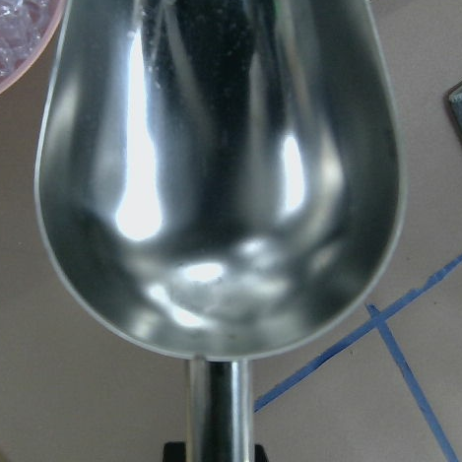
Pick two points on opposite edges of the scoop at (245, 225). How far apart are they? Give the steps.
Physical size ≈ 12.2 cm
Endpoints: (39, 225), (399, 225)
Size in the image = 399 − 39 = 360 px
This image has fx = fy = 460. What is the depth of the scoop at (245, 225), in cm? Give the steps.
Depth = focal length × physical size / size in the image = 460 × 12.2 / 360 = 15.6 cm
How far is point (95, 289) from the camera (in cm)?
14.5
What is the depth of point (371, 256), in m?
0.150
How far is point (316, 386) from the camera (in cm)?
41.5
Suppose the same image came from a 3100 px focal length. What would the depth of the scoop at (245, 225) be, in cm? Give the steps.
Depth = focal length × physical size / size in the image = 3100 × 12.2 / 360 = 105.1 cm
